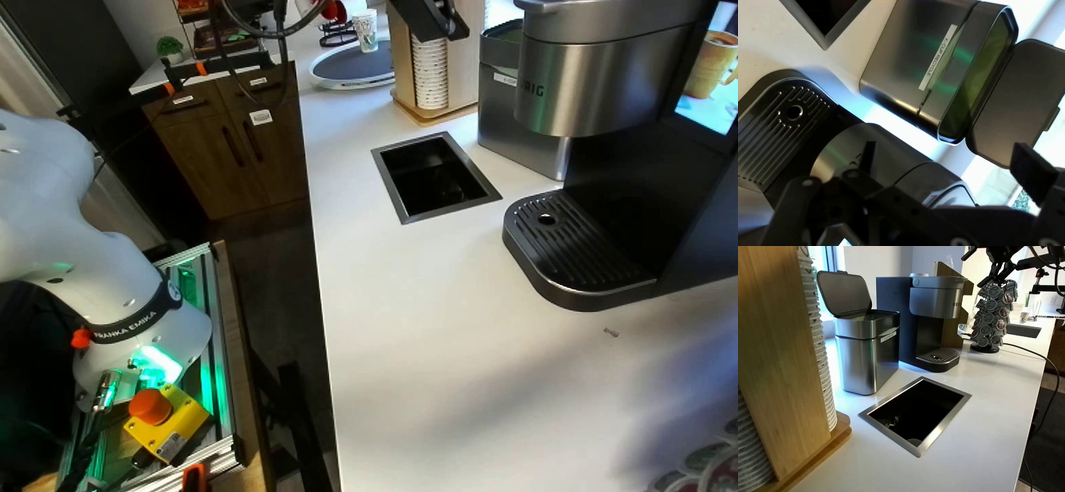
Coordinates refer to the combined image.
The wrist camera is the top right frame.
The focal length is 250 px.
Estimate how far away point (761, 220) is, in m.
0.495
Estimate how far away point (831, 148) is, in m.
0.258
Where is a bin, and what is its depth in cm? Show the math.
Pixel: (1024, 95)
Opposite edges: (883, 30), (1057, 113)
Size in pixels = sqrt((1057 - 883)^2 + (113 - 30)^2) = 193 px
True size ≈ 35.2 cm
Distance = focal length * true size / size in pixels = 250 * 35.2 / 193 = 45.6 cm
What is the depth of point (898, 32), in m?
0.481
